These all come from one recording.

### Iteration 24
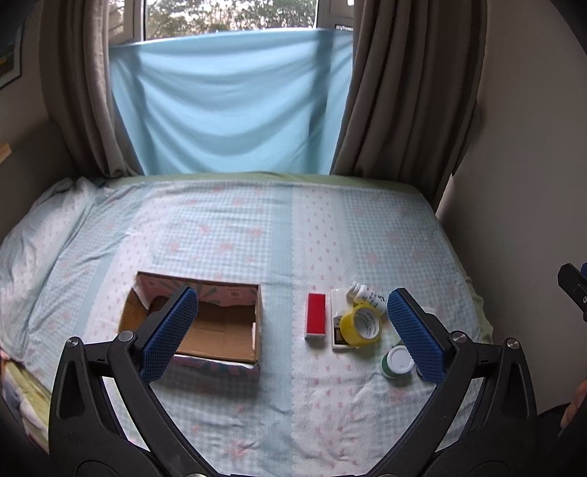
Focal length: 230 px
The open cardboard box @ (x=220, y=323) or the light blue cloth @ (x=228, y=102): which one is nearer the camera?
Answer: Going with the open cardboard box.
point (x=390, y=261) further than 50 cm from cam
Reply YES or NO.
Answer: YES

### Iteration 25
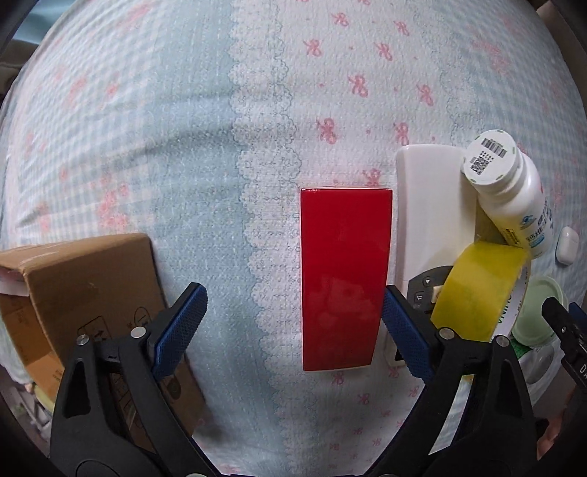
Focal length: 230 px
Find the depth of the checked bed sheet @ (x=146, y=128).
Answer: Its depth is about 14.2 cm.
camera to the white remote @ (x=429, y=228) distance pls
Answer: That's 12.4 cm.
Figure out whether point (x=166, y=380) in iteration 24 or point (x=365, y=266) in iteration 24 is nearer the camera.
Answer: That's point (x=166, y=380) in iteration 24.
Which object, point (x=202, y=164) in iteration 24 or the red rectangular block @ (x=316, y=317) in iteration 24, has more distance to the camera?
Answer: Point (x=202, y=164) in iteration 24.
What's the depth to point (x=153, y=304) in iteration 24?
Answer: The depth is 52.5 cm.
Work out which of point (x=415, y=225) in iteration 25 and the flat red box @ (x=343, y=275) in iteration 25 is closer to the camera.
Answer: Should be the flat red box @ (x=343, y=275) in iteration 25.
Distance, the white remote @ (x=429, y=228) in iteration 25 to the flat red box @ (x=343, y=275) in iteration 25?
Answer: Approximately 6.9 cm.
